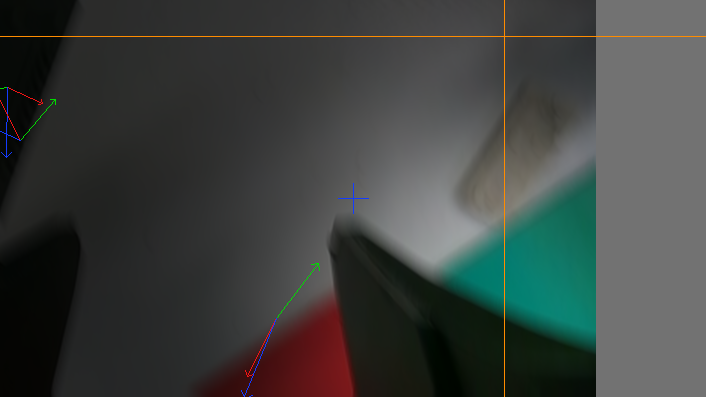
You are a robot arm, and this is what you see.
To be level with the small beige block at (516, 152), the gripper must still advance 76 millimeters.
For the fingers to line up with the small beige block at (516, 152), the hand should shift 123 millimeters right.
